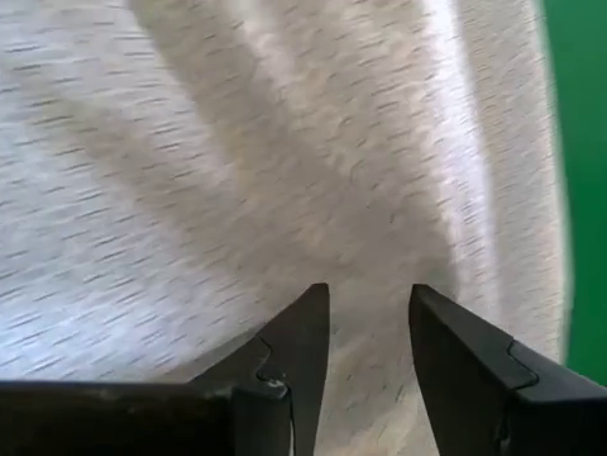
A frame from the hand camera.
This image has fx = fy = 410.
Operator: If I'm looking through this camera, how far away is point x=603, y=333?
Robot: about 20.9cm
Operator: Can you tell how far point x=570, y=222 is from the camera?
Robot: about 18.3cm
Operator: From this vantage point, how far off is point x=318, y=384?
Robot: about 8.4cm
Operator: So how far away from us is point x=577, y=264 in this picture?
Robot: about 19.0cm
